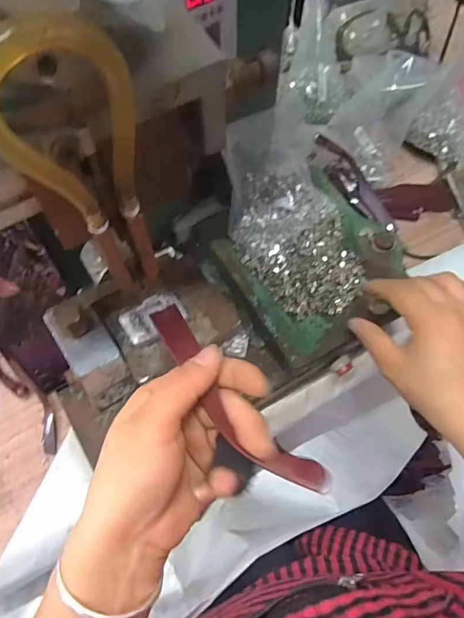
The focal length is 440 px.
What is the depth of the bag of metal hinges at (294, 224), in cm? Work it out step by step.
Edges: (246, 118), (322, 317)
True size ~ 20.0 cm
Apparent size = sqrt((322 - 246)**2 + (317 - 118)**2) = 213 px
Depth = focal length * true size / apparent size = 440 * 20.0 / 213 = 41.3 cm
